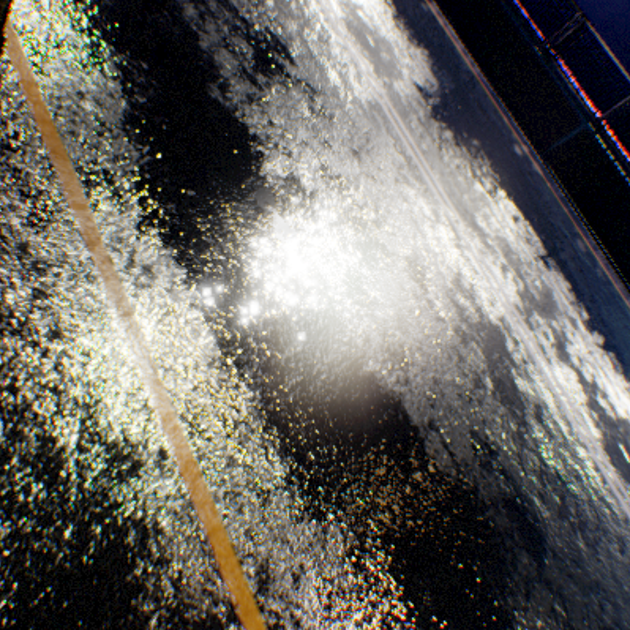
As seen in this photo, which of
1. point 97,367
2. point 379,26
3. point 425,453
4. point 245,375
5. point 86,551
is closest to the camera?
point 86,551

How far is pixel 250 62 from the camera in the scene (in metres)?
6.09

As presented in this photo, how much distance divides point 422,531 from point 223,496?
195 centimetres

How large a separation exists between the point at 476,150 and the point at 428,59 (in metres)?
2.68

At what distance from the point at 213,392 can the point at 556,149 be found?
41.4 ft

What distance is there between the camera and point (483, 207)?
893 centimetres

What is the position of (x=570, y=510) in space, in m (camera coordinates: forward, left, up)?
(6.21, -3.05, -2.29)

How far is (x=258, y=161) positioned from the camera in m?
5.31

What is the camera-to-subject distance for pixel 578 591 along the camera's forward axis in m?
5.59

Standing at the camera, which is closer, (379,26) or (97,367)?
(97,367)

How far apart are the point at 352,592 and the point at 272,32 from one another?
6.75 m

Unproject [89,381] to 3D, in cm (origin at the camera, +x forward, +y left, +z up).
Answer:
(324, 141, -40)

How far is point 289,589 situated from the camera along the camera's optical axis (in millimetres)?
3522

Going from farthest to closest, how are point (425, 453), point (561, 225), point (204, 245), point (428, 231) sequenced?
point (561, 225)
point (428, 231)
point (425, 453)
point (204, 245)

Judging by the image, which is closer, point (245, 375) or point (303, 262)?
point (245, 375)

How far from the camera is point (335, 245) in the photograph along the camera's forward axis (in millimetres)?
5538

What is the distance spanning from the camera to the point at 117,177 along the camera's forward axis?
13.2ft

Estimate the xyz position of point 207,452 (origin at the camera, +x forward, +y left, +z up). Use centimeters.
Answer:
(355, 73, -92)

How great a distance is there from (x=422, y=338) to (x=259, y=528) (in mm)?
3001

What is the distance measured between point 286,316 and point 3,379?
2.26 metres

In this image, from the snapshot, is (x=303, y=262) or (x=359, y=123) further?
(x=359, y=123)

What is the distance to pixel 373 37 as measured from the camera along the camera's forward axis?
934 centimetres

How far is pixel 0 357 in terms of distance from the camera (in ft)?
9.75
